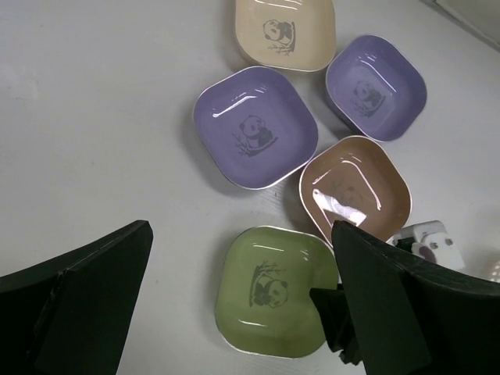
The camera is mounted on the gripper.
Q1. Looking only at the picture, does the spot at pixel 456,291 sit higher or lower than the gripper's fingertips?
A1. Lower.

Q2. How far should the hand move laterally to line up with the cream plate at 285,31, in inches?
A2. Right by 2.2 in.

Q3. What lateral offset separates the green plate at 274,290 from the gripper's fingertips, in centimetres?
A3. Right by 3.4 cm.

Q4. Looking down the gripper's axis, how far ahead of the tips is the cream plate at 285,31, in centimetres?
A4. 37.9 cm.

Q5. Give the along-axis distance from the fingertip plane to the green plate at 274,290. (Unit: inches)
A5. 2.5 in.

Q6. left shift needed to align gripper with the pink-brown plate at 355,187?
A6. Nope.

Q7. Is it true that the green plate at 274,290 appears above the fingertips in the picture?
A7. Nope.

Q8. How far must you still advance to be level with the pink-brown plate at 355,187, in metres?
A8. 0.193 m.

